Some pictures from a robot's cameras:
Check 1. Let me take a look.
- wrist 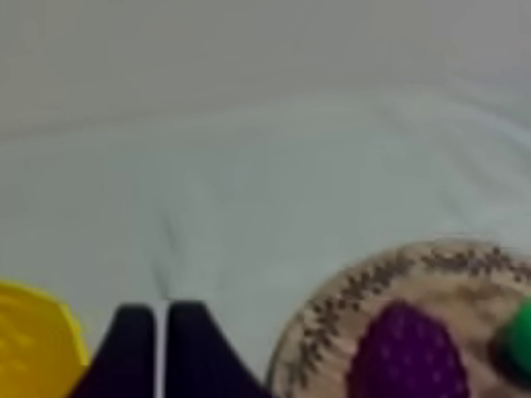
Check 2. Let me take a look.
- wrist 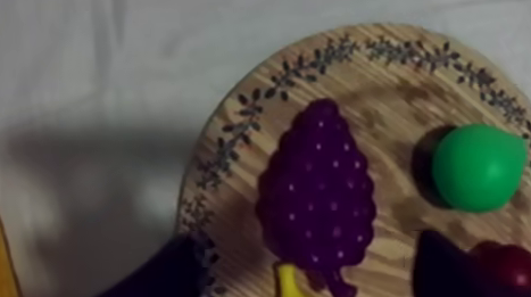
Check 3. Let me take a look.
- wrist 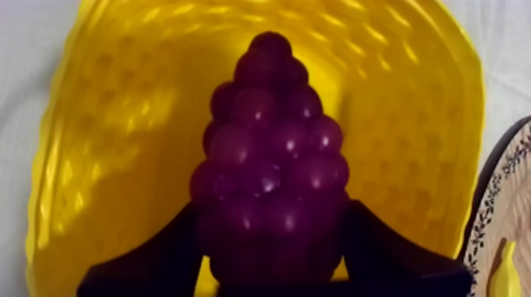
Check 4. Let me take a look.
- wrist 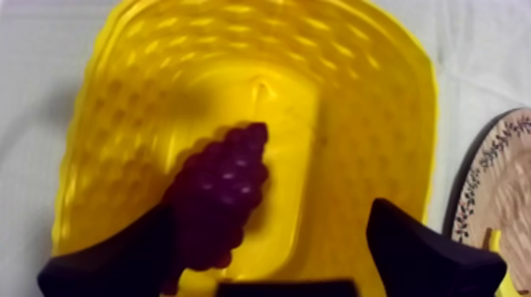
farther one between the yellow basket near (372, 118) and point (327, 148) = point (327, 148)
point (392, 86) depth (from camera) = 18.5 centimetres
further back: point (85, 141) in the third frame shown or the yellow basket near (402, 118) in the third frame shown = the yellow basket near (402, 118) in the third frame shown
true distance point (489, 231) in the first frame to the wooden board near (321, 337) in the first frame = 20.6 centimetres
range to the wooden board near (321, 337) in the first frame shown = 56.1 centimetres
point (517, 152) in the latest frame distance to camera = 27.5 centimetres
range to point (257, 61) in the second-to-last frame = 12.2 centimetres
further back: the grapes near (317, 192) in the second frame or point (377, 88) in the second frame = point (377, 88) in the second frame
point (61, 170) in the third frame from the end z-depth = 31.0 centimetres
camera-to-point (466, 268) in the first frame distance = 62.7 centimetres
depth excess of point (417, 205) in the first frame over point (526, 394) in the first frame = 13.5 centimetres
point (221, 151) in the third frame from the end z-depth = 31.2 centimetres
